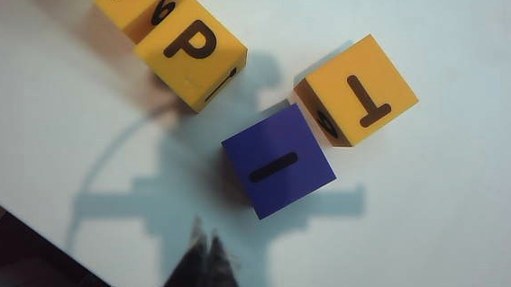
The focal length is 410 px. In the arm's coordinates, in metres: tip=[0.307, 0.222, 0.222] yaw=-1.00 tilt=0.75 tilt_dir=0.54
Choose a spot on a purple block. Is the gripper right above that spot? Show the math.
Purple block: pixel (278, 160)
Where the gripper would land: (226, 194)
Gap right in the image ~ 0.032 m
Gap up in the image ~ 0.024 m
Image right, in the arm's axes = (cos(yaw), sin(yaw)) = (cos(-1.00), sin(-1.00)) = (0.540, -0.841)
Image up, in the arm's axes = (-sin(yaw), cos(yaw)) = (0.841, 0.540)
Move = gap right * image right + gap up * image up = 0.032 * (0.540, -0.841) + 0.024 * (0.841, 0.540) = (0.037, -0.014) m
Target = tip + move = (0.307, 0.222) + (0.037, -0.014) = (0.344, 0.208) m
Length of the move = sqrt(0.037**2 + (-0.014)**2) = 0.040 m
Lined up (within 0.02 m)? 0.040 >= 0.02, so no
